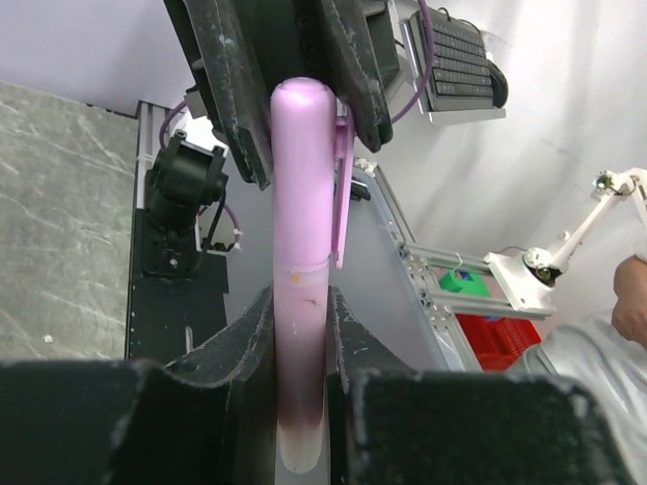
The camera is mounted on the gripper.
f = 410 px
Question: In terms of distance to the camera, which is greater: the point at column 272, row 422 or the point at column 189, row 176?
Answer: The point at column 189, row 176

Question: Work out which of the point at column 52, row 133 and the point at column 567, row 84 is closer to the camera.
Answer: The point at column 52, row 133

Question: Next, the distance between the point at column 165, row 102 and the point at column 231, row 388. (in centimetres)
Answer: 79.9 cm

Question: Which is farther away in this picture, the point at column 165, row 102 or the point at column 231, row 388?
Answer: The point at column 165, row 102

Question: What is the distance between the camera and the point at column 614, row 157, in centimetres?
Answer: 136.1 cm

